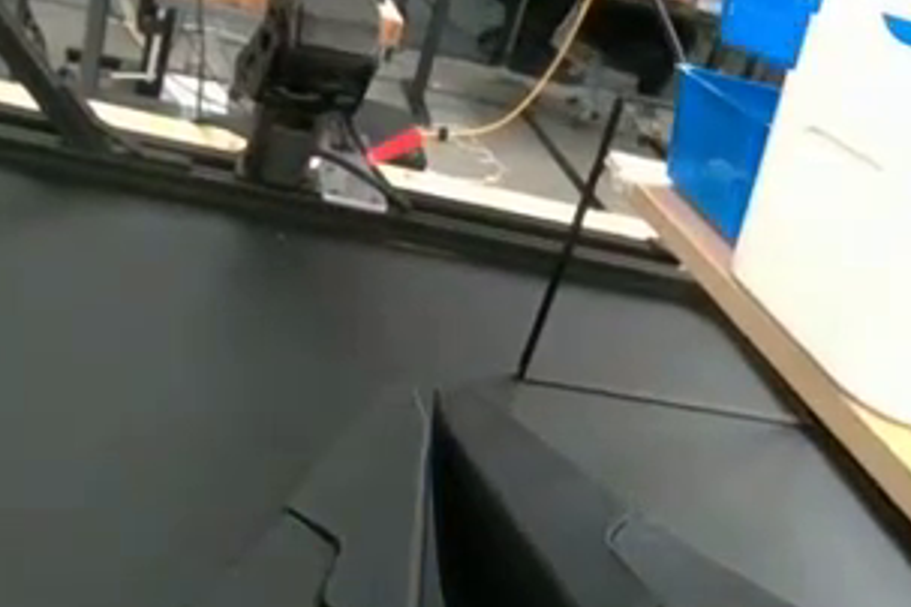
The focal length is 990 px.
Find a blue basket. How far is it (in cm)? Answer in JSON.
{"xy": [726, 109], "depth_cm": 45.4}
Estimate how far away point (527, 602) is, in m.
0.071
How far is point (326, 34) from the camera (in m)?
0.675
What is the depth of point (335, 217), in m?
0.753
